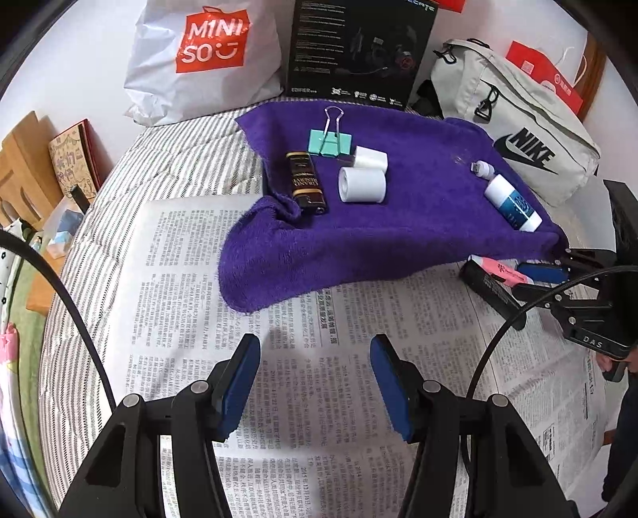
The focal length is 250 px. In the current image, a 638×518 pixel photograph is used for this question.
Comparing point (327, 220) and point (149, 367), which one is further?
point (327, 220)

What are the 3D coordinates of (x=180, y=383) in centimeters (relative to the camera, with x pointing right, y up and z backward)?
(-7.7, -6.1, -11.5)

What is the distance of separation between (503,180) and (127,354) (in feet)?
1.254

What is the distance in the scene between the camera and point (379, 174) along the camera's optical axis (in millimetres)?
175

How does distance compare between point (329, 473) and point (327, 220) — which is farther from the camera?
point (327, 220)

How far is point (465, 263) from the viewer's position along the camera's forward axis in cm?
17.2

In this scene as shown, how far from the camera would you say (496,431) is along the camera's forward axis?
0.047 meters

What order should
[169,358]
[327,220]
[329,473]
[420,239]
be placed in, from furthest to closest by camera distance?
[327,220], [420,239], [169,358], [329,473]

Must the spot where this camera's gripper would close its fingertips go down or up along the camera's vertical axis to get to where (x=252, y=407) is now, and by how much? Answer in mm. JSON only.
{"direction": "down", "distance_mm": 35}

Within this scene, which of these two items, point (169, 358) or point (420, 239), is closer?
point (169, 358)

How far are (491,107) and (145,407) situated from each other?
0.486 metres

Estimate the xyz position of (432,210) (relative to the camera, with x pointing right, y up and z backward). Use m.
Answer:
(0.108, 0.061, -0.202)

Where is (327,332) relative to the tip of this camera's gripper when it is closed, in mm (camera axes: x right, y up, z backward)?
(7, 2, -13)

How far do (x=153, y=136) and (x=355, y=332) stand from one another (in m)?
0.356

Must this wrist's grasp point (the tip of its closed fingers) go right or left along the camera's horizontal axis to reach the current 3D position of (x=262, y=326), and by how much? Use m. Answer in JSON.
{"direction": "left", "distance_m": 0.031}

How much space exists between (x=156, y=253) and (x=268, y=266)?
96mm

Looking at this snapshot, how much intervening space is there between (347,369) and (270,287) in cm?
6.5

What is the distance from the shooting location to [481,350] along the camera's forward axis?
0.144 m

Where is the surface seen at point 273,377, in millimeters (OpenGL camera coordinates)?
(-23, -56, -125)

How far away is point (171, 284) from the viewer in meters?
0.145

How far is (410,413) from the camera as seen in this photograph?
65mm

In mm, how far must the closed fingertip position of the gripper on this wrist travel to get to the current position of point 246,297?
47

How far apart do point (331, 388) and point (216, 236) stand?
13.0cm

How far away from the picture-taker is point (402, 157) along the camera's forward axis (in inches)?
9.59

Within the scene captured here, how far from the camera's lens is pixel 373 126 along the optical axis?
25.5 cm

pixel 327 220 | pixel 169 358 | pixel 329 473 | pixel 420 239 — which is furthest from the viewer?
pixel 327 220

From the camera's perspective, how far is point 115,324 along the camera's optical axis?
0.125 metres
